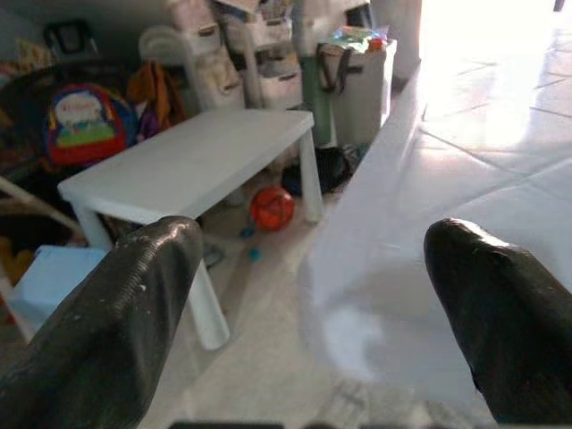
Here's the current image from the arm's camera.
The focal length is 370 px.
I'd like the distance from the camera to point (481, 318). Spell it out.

eight centimetres

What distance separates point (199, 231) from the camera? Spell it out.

ten centimetres

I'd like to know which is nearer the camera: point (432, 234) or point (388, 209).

point (432, 234)

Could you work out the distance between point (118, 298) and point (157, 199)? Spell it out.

eighty-four centimetres

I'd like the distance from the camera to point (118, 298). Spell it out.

six centimetres

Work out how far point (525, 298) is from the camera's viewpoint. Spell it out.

seven centimetres

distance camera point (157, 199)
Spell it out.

eighty-five centimetres

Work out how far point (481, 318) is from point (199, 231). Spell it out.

seven centimetres

